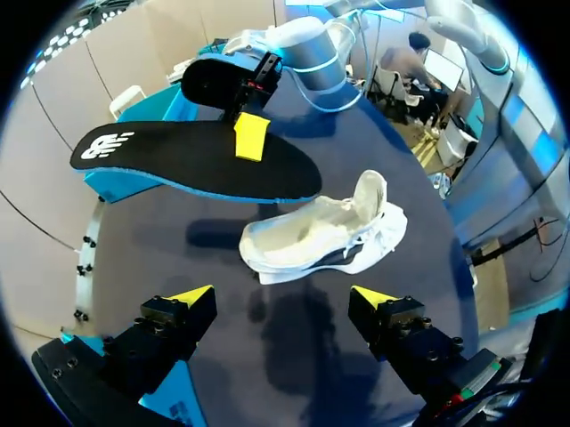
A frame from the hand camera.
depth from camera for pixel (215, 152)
I'd estimate 13.1 centimetres.
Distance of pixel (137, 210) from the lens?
It's about 39.1 centimetres away.
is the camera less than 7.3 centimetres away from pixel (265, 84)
No
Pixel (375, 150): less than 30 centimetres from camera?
No
